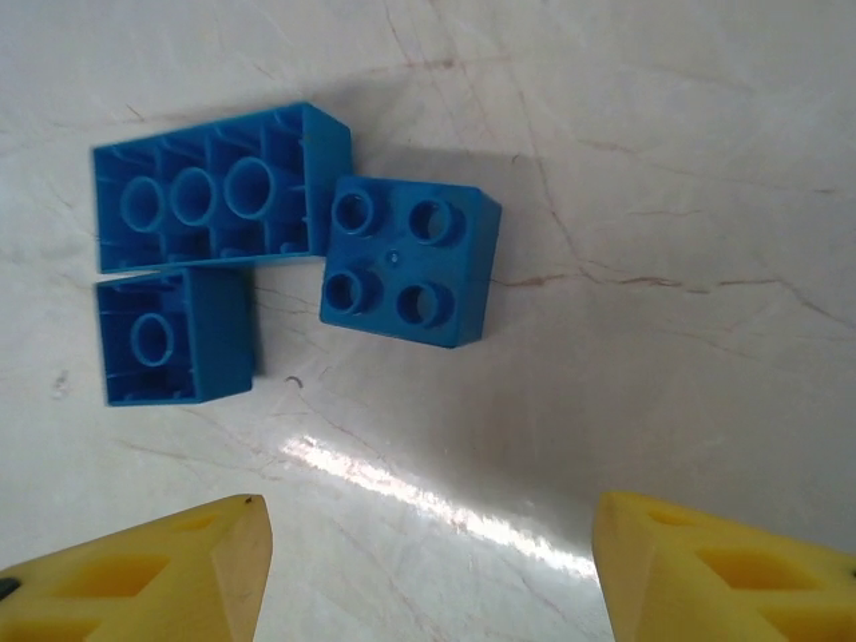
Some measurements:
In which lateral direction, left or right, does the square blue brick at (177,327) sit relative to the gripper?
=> left
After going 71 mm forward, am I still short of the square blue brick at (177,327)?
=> no
